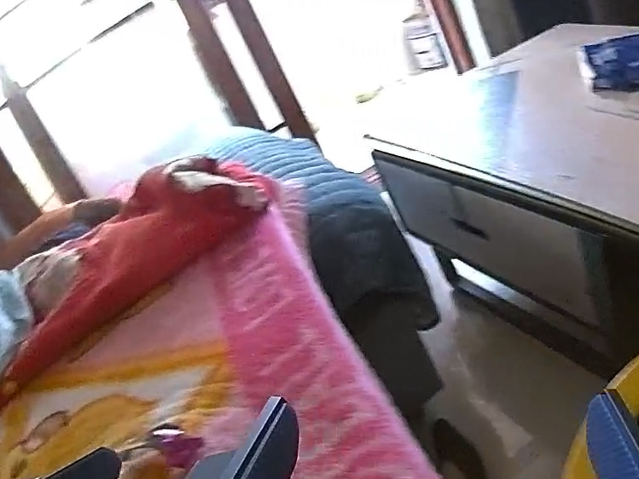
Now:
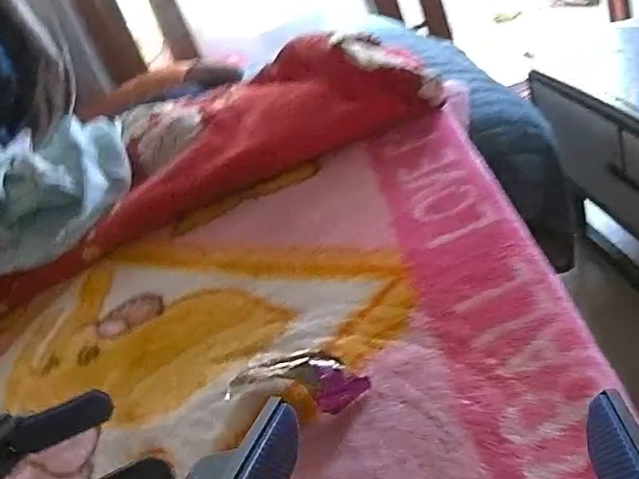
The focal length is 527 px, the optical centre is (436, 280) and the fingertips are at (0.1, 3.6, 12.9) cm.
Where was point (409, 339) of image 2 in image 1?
[230, 404]
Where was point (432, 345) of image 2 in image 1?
[245, 404]
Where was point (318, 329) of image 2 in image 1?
[171, 411]
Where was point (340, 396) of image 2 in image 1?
[183, 453]
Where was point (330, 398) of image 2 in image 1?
[176, 456]
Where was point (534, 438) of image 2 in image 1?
[312, 456]
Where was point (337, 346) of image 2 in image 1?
[183, 420]
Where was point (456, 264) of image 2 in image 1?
[263, 340]
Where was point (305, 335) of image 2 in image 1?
[162, 417]
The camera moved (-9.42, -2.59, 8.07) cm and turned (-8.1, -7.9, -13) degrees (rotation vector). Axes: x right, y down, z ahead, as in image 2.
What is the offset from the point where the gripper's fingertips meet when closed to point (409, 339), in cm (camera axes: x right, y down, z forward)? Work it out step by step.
Match in image 1: (230, 404)
Lens distortion: too large to triangulate
Estimated depth ≈ 29.8 cm
Right of the camera = (x − centre x) × depth ÷ focal length = (409 − 436) × 29.8 ÷ 527 = -1.5 cm
Down from the camera = (y − centre y) × depth ÷ focal length = (339 − 280) × 29.8 ÷ 527 = 3.3 cm
From the fingertips = (right, down, depth) − fingertips = (-1.5, 3.3, 29.8) − (0.1, 3.6, 12.9) = (-1.6, -0.3, 16.9) cm
Is that point where the fingertips would close? no
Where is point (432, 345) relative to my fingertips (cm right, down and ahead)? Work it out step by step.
Match in image 1: (245, 404)
Lens distortion: too large to triangulate
Estimated depth ≈ 29.0 cm
Right of the camera = (x − centre x) × depth ÷ focal length = (432 − 436) × 29.0 ÷ 527 = -0.2 cm
Down from the camera = (y − centre y) × depth ÷ focal length = (345 − 280) × 29.0 ÷ 527 = 3.6 cm
From the fingertips = (right, down, depth) − fingertips = (-0.2, 3.6, 29.0) − (0.1, 3.6, 12.9) = (-0.3, 0.0, 16.1) cm
Is that point where the fingertips would close? no
